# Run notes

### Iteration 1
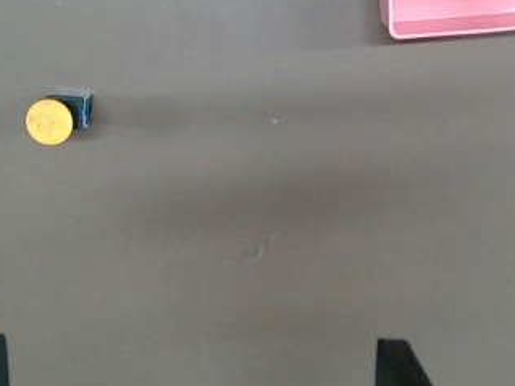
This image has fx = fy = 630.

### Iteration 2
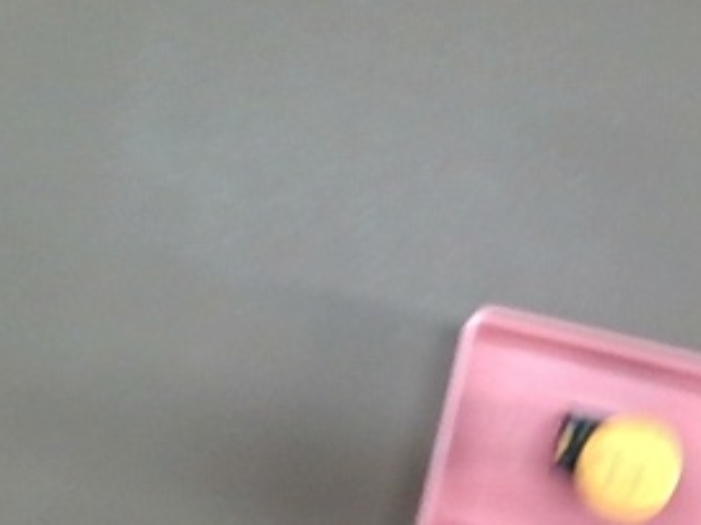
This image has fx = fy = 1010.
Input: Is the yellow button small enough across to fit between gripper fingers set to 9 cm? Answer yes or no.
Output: yes
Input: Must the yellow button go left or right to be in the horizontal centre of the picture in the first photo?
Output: right
